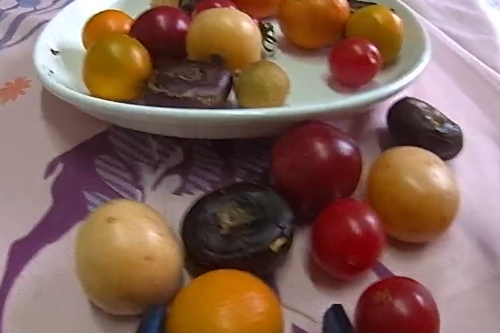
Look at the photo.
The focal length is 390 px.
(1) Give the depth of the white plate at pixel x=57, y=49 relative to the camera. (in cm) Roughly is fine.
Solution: ~22cm
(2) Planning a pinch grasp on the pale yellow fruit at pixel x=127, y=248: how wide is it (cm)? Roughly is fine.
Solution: ~4cm
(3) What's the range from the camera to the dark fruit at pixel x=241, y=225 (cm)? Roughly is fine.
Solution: ~14cm
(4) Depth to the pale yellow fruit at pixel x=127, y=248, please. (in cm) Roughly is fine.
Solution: ~12cm
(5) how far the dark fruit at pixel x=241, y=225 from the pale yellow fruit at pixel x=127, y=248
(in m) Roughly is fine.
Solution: ~0.04m
